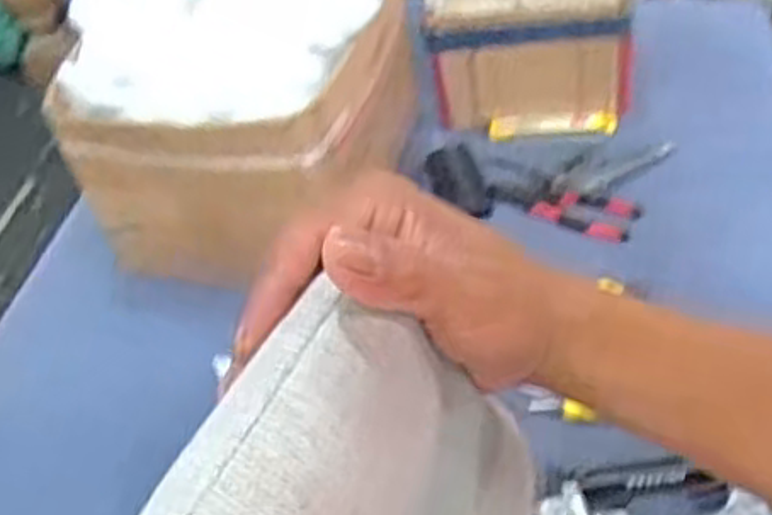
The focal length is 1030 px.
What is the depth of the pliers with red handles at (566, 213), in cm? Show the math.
Endpoints: (492, 192), (641, 216)
Actual size ≈ 15.1 cm
Apparent size = √((641 − 492)² + (216 − 192)²) = 151 px
Distance from the camera = focal length × actual size ÷ apparent size = 1030 × 15.1 ÷ 151 = 103.0 cm
